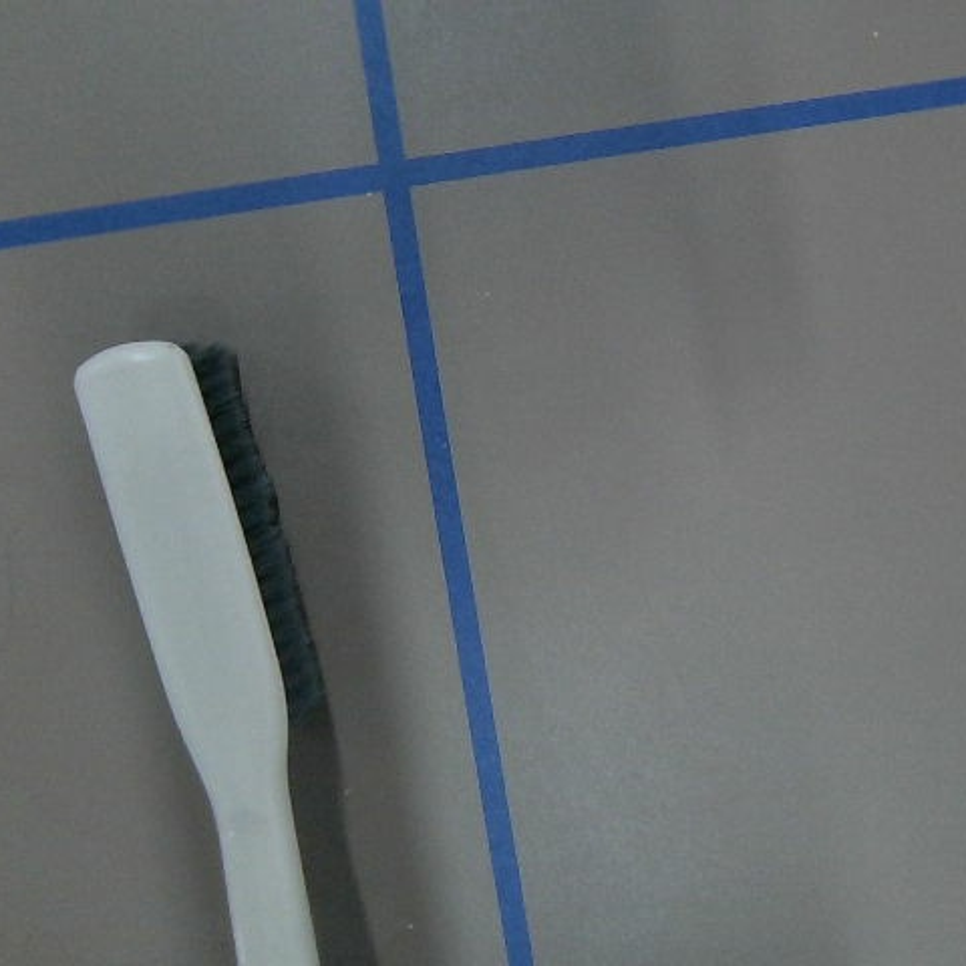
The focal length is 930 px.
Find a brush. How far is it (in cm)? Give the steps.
Location: (168, 421)
Edges: (146, 342), (311, 918)
Size in pixels = sqrt((311 - 146)^2 + (918 - 342)^2) = 599 px
Physical size: about 19.5 cm
Depth = focal length * physical size / size in pixels = 930 * 19.5 / 599 = 30.3 cm
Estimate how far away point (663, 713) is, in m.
0.366
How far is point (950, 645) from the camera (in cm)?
36.7
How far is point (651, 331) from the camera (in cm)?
35.6
